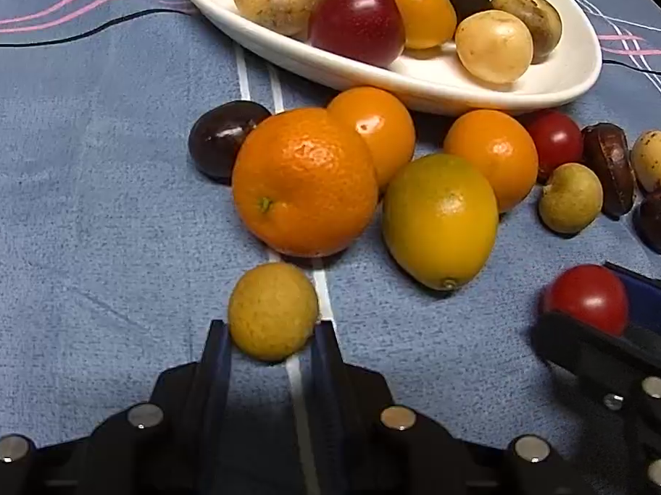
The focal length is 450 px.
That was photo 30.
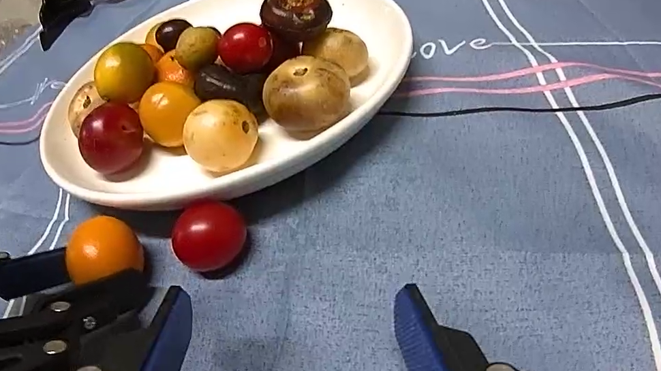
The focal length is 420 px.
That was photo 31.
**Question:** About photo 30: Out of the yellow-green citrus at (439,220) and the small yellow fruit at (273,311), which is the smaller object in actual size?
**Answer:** The small yellow fruit.

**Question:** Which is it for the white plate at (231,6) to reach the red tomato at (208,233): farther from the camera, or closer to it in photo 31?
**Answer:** Closer.

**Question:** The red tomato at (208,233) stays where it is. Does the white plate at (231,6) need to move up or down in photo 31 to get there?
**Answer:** Down.

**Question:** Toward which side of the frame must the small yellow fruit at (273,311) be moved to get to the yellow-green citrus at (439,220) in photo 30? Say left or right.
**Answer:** Right.

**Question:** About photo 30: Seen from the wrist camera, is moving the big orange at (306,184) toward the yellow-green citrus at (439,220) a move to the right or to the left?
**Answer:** Right.

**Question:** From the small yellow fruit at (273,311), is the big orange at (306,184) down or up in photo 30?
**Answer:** Up.

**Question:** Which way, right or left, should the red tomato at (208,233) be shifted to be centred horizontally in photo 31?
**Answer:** Right.

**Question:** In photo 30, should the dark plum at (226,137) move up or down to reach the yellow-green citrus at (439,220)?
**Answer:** Down.

